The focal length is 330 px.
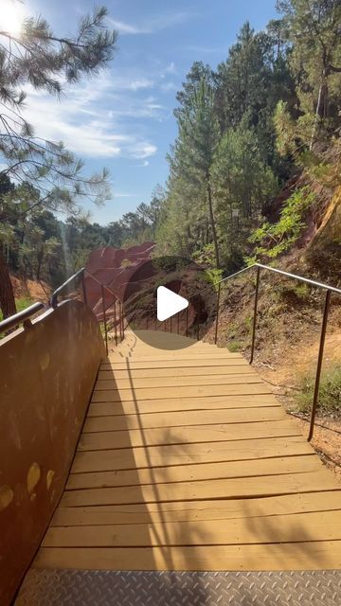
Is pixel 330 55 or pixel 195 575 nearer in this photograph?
pixel 195 575

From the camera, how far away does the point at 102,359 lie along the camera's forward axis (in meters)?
3.29

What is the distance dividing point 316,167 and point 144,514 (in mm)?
7437

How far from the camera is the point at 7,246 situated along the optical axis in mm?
5949

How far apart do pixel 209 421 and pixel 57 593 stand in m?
1.18

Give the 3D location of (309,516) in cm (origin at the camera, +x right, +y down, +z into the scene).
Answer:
(58, 89, 138)

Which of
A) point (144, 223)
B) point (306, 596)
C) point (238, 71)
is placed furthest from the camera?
point (144, 223)

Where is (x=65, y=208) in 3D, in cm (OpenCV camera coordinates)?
(-182, -163, 576)

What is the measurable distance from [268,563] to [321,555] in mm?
204

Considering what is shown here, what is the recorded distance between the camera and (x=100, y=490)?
1.57 m

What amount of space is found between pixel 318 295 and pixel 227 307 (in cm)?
288

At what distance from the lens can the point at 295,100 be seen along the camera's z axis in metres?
23.1

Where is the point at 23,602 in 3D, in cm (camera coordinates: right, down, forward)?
(-48, 97, 108)

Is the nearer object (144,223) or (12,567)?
(12,567)

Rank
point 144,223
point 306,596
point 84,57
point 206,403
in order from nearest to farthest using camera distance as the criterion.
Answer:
point 306,596
point 206,403
point 84,57
point 144,223

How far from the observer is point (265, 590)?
110cm

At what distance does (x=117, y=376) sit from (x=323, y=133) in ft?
43.9

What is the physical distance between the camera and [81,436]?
78.2 inches

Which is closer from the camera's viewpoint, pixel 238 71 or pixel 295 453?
pixel 295 453

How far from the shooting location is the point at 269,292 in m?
6.39

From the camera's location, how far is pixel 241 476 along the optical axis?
5.31 ft

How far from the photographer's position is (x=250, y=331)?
19.5 ft

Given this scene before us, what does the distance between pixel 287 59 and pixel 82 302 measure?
29.5 meters
